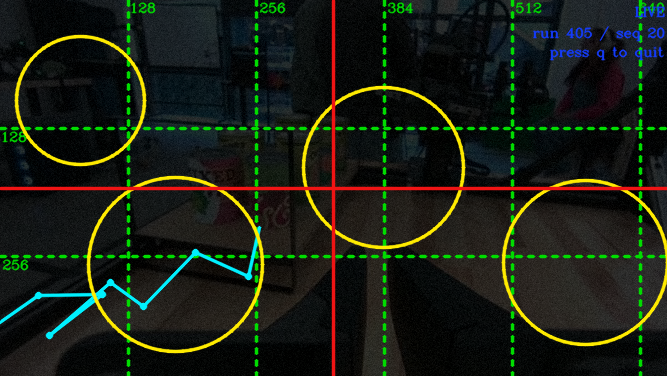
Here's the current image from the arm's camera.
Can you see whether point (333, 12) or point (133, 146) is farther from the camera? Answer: Point (133, 146).
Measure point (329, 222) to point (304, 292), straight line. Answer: 18.9 centimeters.
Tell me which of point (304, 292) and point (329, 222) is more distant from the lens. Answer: Point (329, 222).
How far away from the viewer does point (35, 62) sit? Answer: 293.4 centimeters.
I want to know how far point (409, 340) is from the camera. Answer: 8.2 centimeters.
